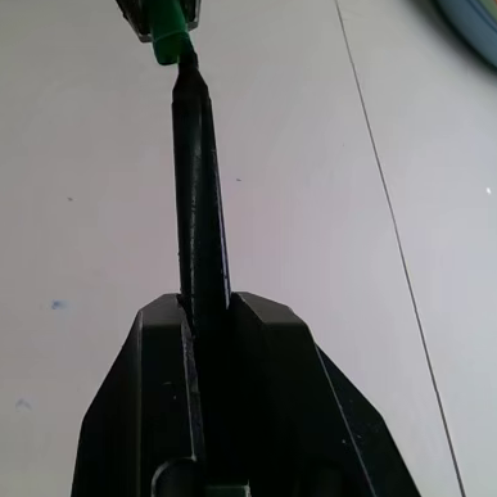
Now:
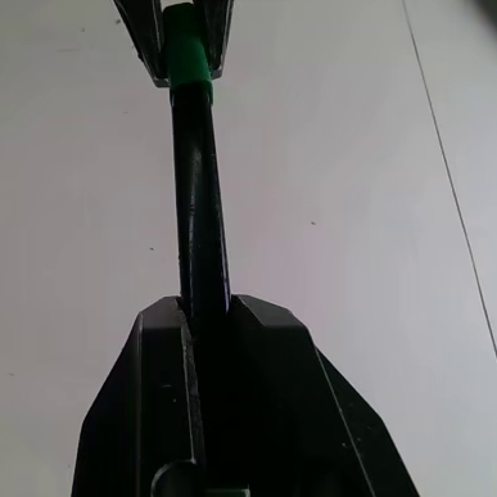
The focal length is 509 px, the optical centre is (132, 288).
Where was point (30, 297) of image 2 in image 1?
out of view
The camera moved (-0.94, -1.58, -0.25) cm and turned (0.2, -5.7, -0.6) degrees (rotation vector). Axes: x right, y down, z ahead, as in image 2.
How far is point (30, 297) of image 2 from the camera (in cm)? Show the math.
Match in image 1: out of view, so can't triangulate
Depth ≈ 19.8 cm
